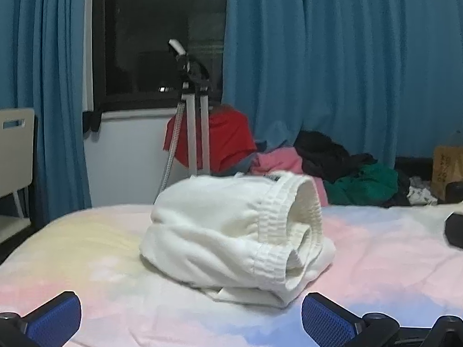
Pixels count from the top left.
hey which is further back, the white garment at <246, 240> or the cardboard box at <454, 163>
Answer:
cardboard box
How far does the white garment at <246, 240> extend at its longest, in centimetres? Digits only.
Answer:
30.9
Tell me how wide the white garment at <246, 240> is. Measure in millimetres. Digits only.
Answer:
183
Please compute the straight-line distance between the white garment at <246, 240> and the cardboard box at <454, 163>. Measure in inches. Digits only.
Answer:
64.7
